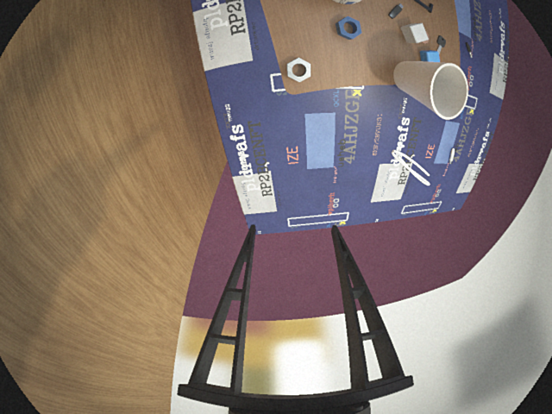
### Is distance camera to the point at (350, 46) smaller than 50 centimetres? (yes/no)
yes

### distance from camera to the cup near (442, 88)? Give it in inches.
7.0 inches

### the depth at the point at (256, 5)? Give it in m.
0.166 metres

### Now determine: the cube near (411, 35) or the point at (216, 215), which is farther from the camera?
the point at (216, 215)

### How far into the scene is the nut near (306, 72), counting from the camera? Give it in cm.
22.7 centimetres

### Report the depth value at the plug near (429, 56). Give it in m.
0.174 metres

